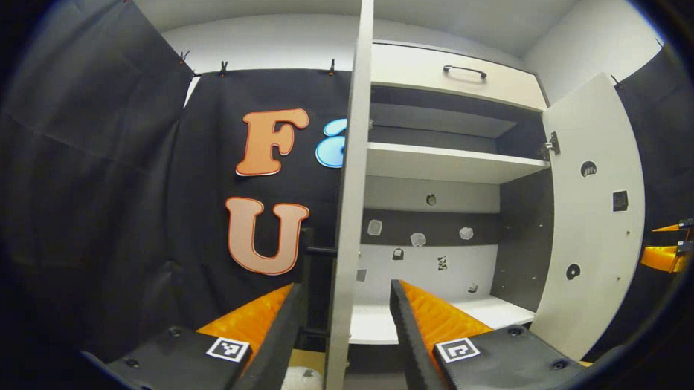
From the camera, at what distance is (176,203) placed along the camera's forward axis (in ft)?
2.472

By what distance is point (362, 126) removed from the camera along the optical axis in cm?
18.9

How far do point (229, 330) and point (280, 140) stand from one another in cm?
79.6

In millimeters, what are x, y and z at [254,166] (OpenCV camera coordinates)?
(-332, -110, 796)

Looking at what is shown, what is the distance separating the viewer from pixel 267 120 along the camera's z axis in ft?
2.658

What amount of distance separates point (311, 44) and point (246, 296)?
1.404 m

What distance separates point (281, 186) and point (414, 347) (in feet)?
2.538

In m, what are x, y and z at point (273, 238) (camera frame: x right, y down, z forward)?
(-0.251, 0.171, 0.777)

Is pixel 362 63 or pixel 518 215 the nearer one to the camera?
pixel 362 63

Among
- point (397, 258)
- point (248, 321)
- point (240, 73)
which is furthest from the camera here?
point (240, 73)

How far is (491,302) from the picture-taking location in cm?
49.4

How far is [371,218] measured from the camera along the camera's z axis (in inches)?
26.01

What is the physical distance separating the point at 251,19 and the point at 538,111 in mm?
1778

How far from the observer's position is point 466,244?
0.633 meters

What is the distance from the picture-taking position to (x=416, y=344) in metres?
0.077

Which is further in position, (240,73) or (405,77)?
(240,73)

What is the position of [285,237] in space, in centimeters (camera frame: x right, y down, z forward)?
(-20.7, 16.5, 77.5)

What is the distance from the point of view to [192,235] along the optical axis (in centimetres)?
76.4

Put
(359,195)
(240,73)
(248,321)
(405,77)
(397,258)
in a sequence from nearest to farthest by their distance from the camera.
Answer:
(248,321) → (359,195) → (405,77) → (397,258) → (240,73)

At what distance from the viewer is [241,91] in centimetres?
84.3

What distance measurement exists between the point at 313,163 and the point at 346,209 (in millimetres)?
643

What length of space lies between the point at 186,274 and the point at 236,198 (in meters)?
0.424

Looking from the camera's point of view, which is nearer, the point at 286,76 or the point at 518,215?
the point at 518,215
